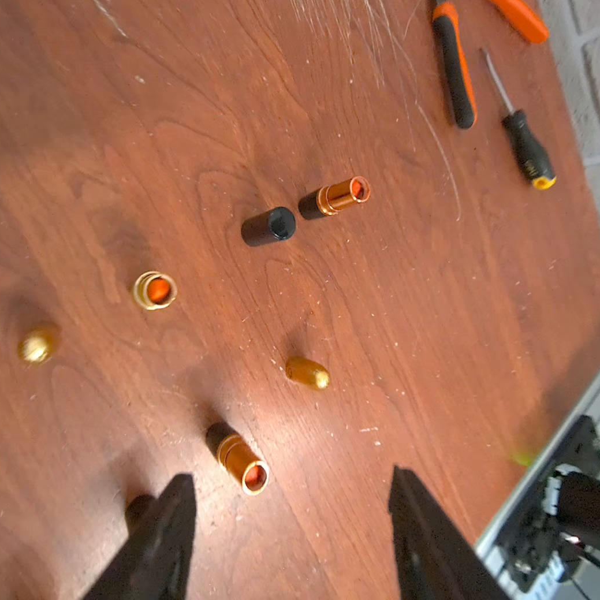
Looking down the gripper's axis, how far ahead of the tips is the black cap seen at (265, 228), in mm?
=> 166 mm
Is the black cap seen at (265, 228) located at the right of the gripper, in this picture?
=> No
